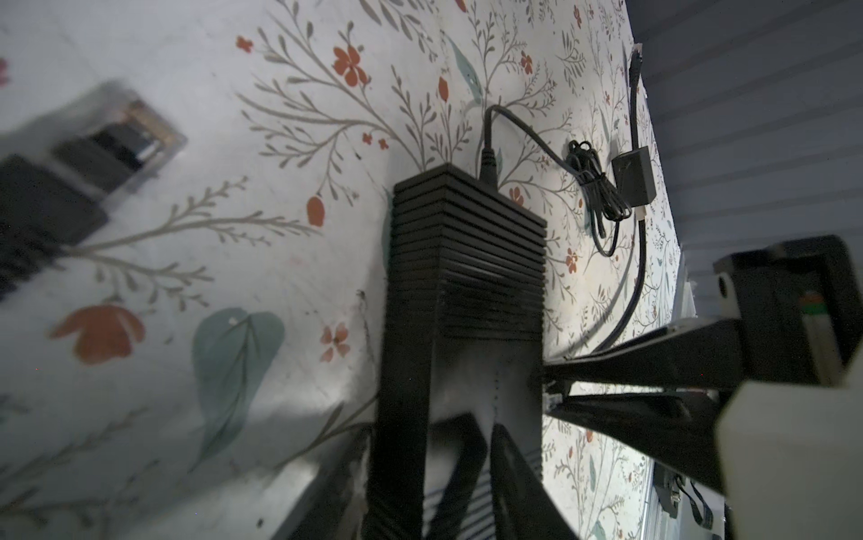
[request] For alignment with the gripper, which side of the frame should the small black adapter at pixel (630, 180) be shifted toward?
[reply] left
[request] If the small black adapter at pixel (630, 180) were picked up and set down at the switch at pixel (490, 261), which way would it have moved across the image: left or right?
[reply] left
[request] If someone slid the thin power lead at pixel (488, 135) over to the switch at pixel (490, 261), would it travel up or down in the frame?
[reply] down
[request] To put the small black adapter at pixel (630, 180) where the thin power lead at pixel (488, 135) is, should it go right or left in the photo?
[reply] left
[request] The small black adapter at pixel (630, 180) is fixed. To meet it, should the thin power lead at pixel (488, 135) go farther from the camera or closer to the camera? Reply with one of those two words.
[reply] farther
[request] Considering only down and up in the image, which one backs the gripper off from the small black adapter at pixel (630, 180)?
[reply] down
